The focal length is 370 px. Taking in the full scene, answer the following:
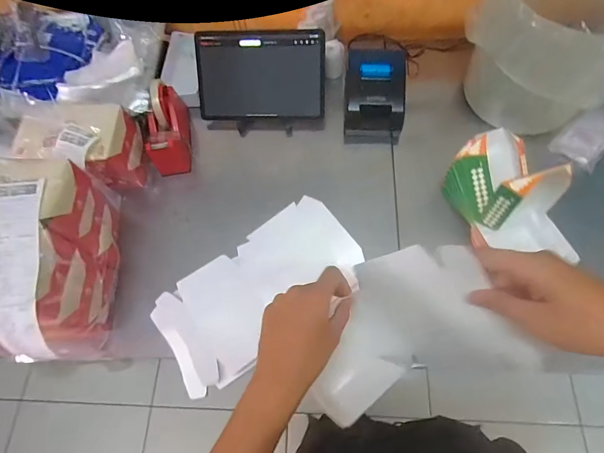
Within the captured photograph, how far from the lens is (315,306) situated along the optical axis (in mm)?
391

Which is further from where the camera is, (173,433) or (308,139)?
(173,433)

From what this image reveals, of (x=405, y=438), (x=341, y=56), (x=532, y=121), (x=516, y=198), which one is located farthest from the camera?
(x=341, y=56)

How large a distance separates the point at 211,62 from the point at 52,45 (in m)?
0.31

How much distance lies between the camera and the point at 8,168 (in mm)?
537

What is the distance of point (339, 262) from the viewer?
616mm

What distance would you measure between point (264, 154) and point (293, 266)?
27.4 cm

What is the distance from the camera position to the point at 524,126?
68.4cm

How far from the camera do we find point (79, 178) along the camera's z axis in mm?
559

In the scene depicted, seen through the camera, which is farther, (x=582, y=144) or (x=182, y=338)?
(x=582, y=144)

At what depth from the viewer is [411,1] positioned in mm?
775

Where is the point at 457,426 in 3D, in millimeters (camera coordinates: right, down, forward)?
(228, 293, 540)

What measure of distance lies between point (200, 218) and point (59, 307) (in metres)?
0.34

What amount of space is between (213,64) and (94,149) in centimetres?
27.1

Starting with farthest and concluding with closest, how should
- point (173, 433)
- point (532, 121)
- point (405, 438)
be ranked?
1. point (173, 433)
2. point (532, 121)
3. point (405, 438)

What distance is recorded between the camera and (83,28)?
764mm

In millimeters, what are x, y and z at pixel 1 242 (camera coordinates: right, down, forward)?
(-372, 20, 466)

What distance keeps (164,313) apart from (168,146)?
0.30m

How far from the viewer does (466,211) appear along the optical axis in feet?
2.02

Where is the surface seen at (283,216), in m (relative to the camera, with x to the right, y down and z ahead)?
(-0.032, -0.017, 0.660)

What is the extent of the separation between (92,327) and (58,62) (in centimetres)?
51.4

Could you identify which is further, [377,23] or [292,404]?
[377,23]

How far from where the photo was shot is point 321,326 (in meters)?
0.39
